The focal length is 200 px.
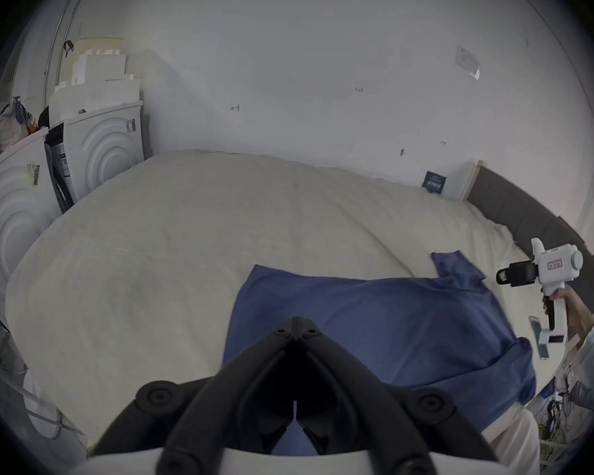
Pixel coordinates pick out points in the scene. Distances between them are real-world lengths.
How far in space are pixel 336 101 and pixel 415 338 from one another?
1075 mm

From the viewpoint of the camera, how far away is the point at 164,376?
0.570 feet

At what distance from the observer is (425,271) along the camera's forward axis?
1.327ft

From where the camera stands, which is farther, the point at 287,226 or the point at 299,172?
the point at 299,172

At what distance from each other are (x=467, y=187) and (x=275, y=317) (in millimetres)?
1499

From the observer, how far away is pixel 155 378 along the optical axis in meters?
0.167

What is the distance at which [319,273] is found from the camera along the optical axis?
36.5 cm

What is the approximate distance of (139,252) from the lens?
12.87 inches

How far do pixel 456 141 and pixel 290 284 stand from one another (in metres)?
1.372

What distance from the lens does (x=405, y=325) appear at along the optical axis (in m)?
0.278

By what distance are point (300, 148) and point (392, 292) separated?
932 mm

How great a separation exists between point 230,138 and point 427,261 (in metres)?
1.112

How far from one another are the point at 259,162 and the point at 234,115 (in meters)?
0.380

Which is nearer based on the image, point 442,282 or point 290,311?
point 290,311

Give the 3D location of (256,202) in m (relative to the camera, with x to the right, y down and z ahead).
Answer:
(-0.114, -0.099, 0.548)

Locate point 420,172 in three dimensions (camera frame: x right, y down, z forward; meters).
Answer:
(0.786, -0.413, 1.052)

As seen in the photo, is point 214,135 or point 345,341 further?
point 214,135

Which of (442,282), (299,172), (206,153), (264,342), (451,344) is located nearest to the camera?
(264,342)

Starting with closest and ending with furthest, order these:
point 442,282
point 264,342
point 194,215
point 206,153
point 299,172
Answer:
point 264,342 < point 442,282 < point 194,215 < point 299,172 < point 206,153

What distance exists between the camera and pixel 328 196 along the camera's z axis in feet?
2.142

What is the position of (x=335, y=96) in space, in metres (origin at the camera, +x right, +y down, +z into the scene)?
(0.197, -0.745, 0.852)

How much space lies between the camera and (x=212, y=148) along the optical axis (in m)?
1.036

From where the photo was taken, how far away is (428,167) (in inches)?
40.37
